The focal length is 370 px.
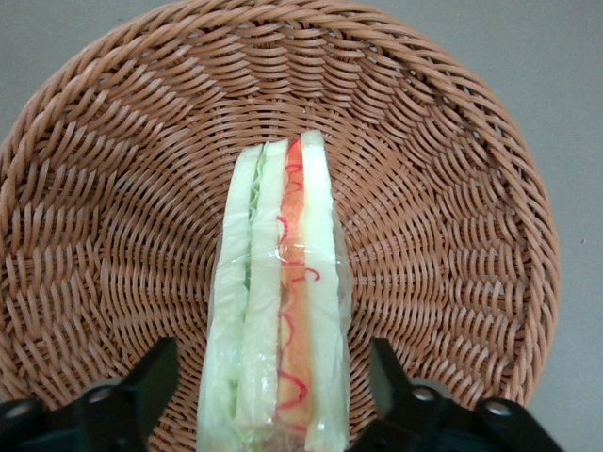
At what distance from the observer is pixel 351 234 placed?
0.714 ft

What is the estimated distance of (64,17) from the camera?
216 millimetres

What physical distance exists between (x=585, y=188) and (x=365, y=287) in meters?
0.159

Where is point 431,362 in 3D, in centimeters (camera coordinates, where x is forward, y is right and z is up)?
(22.8, 8.0, -8.2)

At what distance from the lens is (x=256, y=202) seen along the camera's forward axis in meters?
0.164

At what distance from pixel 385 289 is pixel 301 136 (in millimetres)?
104

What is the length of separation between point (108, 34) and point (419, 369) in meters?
0.250

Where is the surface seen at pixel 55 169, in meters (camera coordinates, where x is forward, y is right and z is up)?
(0.188, -0.129, 0.032)

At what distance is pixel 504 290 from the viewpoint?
0.197m

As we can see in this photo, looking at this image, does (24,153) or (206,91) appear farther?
(206,91)

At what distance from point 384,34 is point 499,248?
0.123 m

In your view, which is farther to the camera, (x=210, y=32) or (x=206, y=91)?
(x=206, y=91)

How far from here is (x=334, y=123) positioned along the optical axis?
8.35 inches

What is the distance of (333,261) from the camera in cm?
14.5

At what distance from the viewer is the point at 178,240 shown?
0.221m

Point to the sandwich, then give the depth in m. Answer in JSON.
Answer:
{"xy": [281, 311], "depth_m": 0.132}

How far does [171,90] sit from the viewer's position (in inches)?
7.56

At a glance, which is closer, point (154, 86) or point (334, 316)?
point (334, 316)
